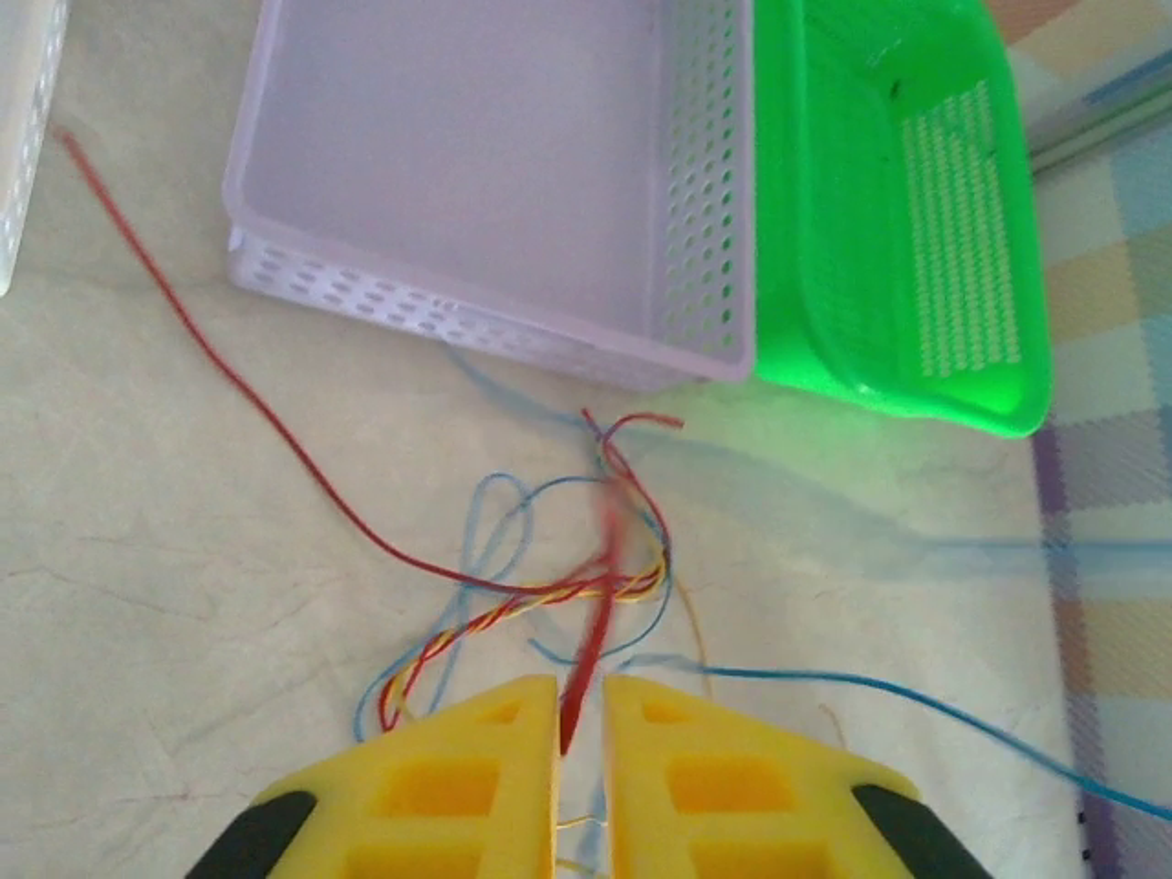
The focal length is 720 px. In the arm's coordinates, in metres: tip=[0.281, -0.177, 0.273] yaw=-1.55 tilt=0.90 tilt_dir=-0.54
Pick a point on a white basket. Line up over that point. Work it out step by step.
White basket: at (515, 178)
Spot straight below the gripper: (239, 668)
Gap right in the picture ≈ 0.116 m
Gap up in the picture ≈ 0.268 m
Picture right, in the arm's axes = (cos(yaw), sin(yaw)) = (cos(-1.55), sin(-1.55)) = (0.021, -1.000)
Picture up, in the arm's axes = (-sin(yaw), cos(yaw)) = (1.000, 0.021)
Move = gap right × picture right + gap up × picture up = 0.116 × (0.021, -1.000) + 0.268 × (1.000, 0.021) = (0.270, -0.110) m
Goal = tip + move = (0.281, -0.177) + (0.270, -0.110) = (0.551, -0.287) m
Length of the move = √(0.270² + (-0.110)²) = 0.292 m
Lined up to begin with (within 0.02 m)? 0.292 ≥ 0.02, so no
